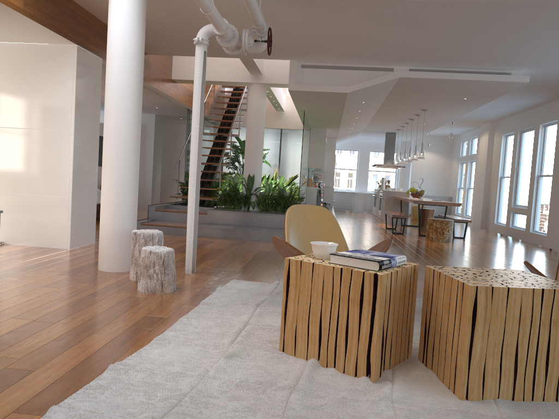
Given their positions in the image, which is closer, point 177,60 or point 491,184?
point 177,60

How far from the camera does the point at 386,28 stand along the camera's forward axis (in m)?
5.45

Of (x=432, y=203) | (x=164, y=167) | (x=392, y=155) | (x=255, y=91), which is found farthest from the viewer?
(x=392, y=155)

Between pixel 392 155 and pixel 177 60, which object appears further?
pixel 392 155

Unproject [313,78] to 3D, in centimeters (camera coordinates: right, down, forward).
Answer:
(50, -196, 727)

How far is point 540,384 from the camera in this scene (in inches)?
85.5

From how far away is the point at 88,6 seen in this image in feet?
17.6

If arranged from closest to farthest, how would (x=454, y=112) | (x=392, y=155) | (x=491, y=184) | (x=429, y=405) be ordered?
(x=429, y=405) → (x=454, y=112) → (x=491, y=184) → (x=392, y=155)

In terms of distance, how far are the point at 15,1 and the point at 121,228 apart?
2.19 m

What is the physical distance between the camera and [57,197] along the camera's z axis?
17.9 ft

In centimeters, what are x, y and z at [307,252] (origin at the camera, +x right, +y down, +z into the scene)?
(22, 34, 382)

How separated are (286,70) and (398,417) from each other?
7127mm

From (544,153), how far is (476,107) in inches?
68.8

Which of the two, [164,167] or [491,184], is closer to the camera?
[491,184]

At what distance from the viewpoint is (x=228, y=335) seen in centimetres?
279

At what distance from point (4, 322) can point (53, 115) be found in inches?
127

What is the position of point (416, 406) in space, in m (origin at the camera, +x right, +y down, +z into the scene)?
(0.57, 0.83, 2.03)

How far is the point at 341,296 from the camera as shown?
2.36 meters

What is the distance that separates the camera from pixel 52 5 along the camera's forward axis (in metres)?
4.81

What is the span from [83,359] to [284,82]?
6.70m

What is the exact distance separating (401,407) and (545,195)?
8651 mm

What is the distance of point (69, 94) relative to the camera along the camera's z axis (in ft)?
17.6

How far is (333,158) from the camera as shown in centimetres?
1444
